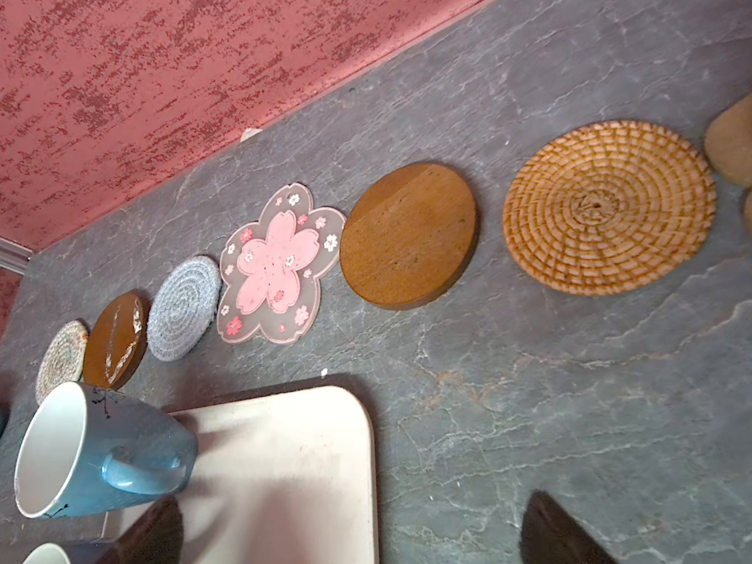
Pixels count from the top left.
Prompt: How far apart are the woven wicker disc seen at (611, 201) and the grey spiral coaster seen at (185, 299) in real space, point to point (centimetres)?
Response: Close to 38.0 centimetres.

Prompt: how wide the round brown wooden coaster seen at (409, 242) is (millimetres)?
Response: Around 108 millimetres, I'd say.

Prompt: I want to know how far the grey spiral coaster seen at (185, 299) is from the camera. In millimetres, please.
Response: The camera is 436 millimetres from the grey spiral coaster seen at (185, 299).

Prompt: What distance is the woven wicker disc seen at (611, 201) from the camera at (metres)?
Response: Close to 0.245 metres.

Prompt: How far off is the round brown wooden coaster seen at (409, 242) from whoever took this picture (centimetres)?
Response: Around 30.4 centimetres.

